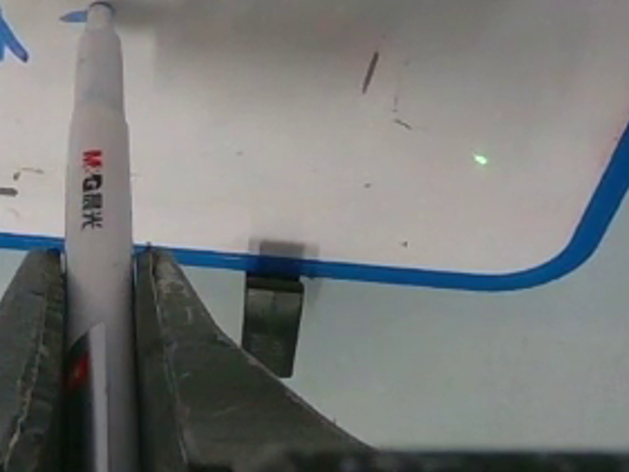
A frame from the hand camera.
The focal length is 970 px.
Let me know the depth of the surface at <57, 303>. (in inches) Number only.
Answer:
4.5
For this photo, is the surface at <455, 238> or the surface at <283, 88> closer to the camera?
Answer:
surface at <283, 88>
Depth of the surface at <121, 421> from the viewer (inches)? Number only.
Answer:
4.3
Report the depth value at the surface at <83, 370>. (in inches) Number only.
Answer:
4.4
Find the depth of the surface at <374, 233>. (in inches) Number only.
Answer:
8.8
